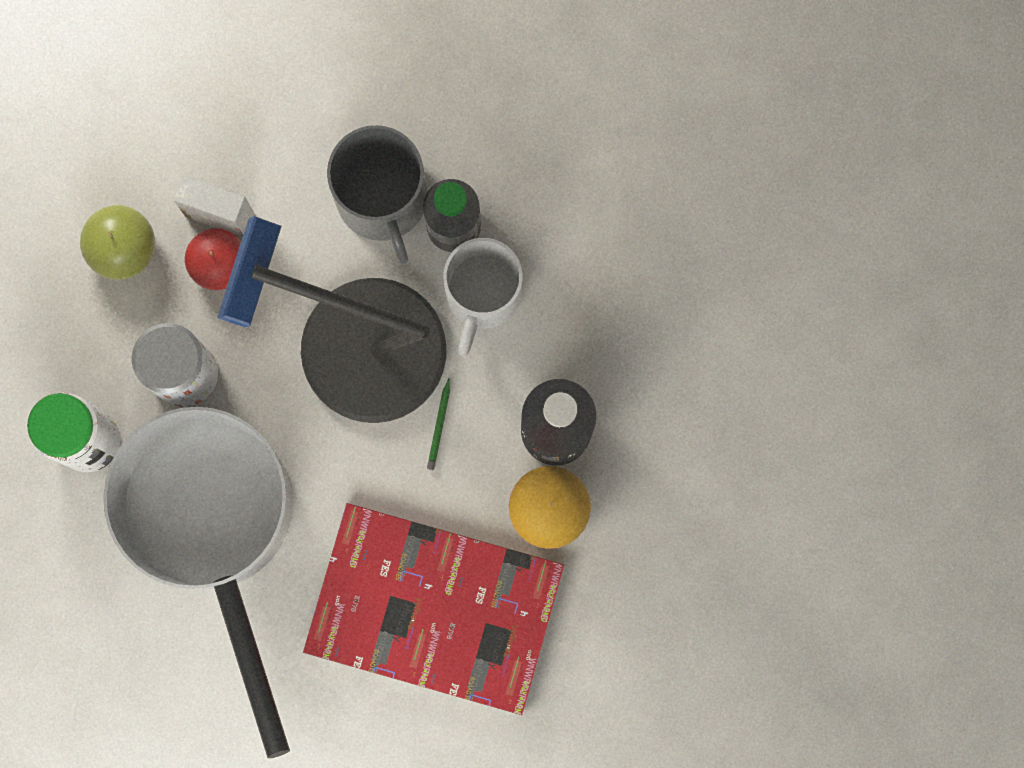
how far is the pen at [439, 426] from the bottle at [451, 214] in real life The distance is about 22 cm.
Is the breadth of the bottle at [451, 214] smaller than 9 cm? Yes.
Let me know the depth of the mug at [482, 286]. Its depth is about 224 cm.
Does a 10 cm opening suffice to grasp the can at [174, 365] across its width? Yes.
